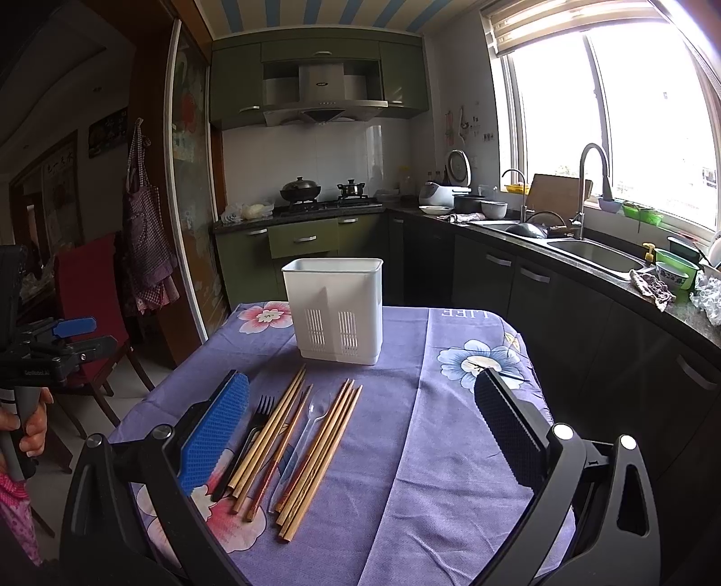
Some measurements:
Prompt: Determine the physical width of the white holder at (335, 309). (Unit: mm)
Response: Somewhere near 140 mm.

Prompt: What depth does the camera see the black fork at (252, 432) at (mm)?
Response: The depth is 306 mm.

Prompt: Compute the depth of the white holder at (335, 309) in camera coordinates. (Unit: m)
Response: 0.398 m, roughly.

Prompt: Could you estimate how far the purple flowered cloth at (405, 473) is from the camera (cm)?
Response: That's 24.8 cm.

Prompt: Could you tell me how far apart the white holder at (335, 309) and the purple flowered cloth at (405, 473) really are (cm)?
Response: They're about 24.0 cm apart.

